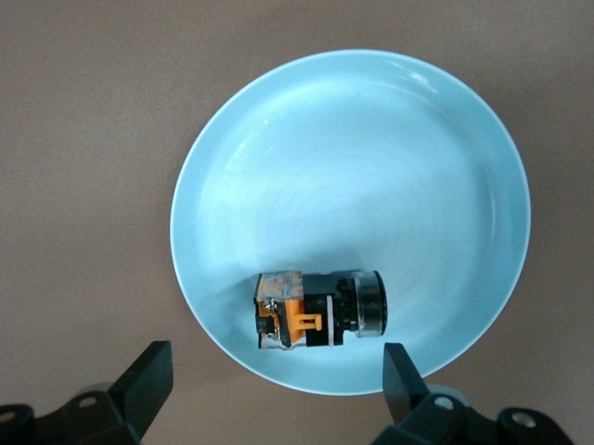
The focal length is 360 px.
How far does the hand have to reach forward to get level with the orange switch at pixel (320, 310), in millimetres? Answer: 15mm.
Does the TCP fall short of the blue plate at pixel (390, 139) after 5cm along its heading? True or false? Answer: False.
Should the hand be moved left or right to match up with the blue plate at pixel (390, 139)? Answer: Right.
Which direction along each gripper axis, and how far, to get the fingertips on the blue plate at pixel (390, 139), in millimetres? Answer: Right: 58mm / up: 106mm / forward: 35mm.
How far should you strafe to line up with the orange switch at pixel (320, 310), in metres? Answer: Right: 0.020m.
